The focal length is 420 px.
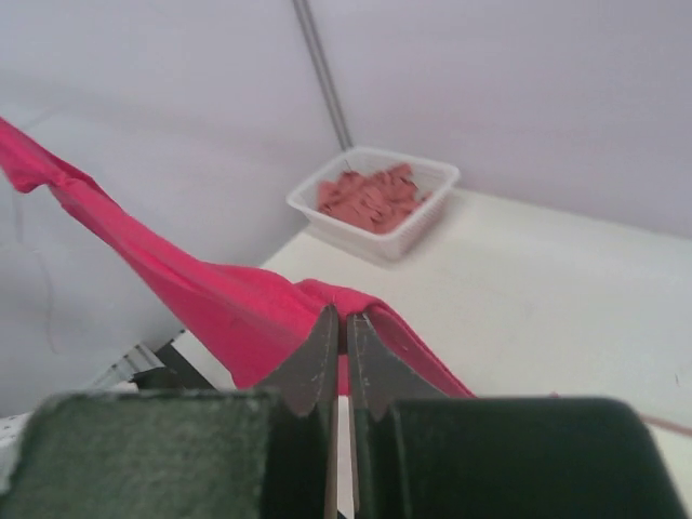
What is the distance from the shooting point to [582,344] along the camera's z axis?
64.3 cm

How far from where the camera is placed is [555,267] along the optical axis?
0.767 m

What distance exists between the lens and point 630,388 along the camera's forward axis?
1.888 feet

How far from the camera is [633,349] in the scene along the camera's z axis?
0.614m

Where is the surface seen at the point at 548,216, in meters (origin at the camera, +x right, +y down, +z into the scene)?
(0.416, -0.100, 0.866)

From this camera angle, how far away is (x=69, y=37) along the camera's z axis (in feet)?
2.298

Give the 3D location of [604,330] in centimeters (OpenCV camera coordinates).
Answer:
(40.0, 10.1, 64.9)

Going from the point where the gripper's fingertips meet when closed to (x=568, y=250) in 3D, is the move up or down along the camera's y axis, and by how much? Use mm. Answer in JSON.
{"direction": "up", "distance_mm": 46}

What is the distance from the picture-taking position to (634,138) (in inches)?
26.79

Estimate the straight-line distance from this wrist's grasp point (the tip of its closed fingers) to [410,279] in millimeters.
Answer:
712

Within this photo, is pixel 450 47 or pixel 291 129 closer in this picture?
pixel 450 47

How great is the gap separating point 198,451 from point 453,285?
0.803 metres

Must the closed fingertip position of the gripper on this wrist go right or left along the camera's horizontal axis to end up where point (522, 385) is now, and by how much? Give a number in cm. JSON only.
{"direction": "right", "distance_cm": 26.2}

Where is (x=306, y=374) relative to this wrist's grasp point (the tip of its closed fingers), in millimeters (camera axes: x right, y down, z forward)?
(-7, 5, -64)

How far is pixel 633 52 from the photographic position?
0.605m

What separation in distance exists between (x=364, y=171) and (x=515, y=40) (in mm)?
496

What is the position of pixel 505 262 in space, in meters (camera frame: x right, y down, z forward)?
(0.305, -0.006, 0.812)

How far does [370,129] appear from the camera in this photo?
1109mm

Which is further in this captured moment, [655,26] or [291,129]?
[291,129]

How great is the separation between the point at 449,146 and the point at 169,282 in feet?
2.859

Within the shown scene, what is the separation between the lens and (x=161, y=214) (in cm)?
90.7

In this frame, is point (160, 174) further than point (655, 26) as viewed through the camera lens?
Yes

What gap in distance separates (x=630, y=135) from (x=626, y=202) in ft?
0.441

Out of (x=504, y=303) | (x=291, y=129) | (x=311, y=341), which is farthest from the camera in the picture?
(x=291, y=129)

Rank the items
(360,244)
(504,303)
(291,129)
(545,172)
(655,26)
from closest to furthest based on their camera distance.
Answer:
(655,26), (504,303), (545,172), (360,244), (291,129)

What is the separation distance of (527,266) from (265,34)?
75.2cm

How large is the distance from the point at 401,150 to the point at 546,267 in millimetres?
486
